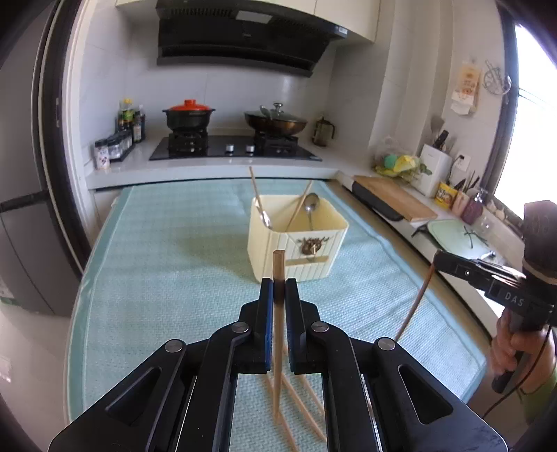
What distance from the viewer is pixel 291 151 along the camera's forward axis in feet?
3.284

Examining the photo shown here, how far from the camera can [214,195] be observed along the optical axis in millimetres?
649

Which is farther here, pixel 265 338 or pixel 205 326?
pixel 205 326

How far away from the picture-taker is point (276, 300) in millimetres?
115

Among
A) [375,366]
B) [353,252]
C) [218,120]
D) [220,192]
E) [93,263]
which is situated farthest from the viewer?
[218,120]

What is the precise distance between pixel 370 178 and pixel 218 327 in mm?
782

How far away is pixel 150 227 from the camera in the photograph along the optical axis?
469 mm

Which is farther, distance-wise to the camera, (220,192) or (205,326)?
(220,192)

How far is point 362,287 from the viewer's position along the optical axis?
427mm

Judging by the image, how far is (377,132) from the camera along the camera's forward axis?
941 millimetres

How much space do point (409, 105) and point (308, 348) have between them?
1251 millimetres

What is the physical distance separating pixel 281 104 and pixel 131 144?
2.524ft

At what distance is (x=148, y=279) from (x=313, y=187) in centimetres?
65.3

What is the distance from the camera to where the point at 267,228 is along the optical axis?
330 millimetres

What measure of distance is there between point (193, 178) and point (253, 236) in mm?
431

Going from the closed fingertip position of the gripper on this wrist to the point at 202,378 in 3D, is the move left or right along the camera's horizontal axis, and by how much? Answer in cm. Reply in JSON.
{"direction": "left", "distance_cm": 2.3}

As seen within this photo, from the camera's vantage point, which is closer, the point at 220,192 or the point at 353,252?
the point at 353,252

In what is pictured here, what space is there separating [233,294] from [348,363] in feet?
1.089

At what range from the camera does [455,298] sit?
1.371ft

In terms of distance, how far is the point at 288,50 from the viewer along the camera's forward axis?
0.851m

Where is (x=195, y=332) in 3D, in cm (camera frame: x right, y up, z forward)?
(-12.7, -15.9, 29.1)

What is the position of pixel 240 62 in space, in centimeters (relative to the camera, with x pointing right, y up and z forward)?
(-19.1, 89.2, 87.5)

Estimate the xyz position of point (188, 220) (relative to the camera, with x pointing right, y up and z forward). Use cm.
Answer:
(-22.7, 2.6, 52.3)

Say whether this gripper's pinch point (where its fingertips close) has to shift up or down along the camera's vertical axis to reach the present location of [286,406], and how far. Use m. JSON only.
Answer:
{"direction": "down", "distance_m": 0.201}

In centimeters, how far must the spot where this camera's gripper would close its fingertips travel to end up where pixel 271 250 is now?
21.4

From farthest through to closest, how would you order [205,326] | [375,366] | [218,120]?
[218,120], [205,326], [375,366]

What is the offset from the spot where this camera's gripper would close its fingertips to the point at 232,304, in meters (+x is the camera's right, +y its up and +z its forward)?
(-0.076, -0.092, 0.219)
